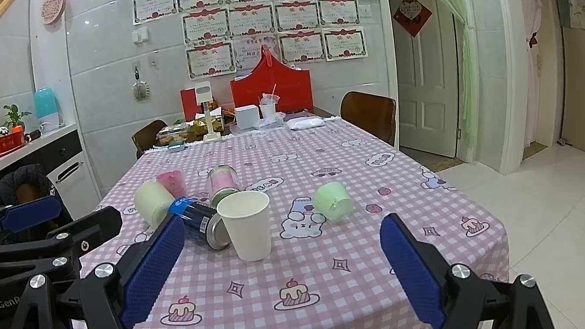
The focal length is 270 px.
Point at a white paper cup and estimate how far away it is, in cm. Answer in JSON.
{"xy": [245, 213], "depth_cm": 35.4}
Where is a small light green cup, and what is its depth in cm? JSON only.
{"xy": [331, 200], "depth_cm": 41.2}
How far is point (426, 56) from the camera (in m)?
2.124
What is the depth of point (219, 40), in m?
1.431
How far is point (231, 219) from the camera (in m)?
0.333
